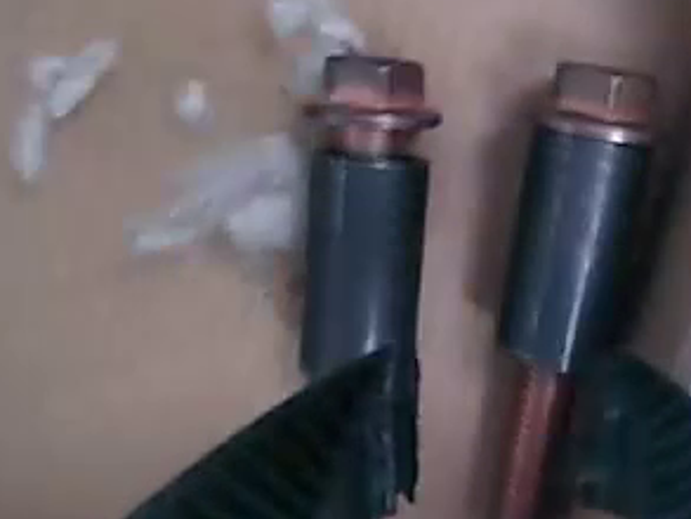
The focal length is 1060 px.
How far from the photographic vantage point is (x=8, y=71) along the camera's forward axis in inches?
6.89

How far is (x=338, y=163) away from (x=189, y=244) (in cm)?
3.2

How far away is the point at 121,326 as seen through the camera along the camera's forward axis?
17.7 cm

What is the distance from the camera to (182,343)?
0.176 meters

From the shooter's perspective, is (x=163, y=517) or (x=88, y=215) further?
(x=88, y=215)

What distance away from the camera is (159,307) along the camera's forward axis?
175 millimetres

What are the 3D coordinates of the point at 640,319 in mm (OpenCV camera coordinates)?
(43, 9, 151)

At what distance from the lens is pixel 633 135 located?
143 millimetres

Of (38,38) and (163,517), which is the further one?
(38,38)

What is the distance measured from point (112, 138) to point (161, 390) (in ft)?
0.134

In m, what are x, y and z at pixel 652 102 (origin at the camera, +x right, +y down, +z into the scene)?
(0.043, -0.022, 0.144)

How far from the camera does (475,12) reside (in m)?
0.159

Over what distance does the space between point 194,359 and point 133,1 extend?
5.7 cm

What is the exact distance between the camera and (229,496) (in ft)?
0.335

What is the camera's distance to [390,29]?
0.532 feet

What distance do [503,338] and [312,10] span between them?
0.058m

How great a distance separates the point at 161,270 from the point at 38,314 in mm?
22

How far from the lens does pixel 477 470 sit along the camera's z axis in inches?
6.66

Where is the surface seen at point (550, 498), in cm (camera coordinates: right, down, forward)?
(3.2, 3.7, 16.3)

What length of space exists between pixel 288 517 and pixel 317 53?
84 mm
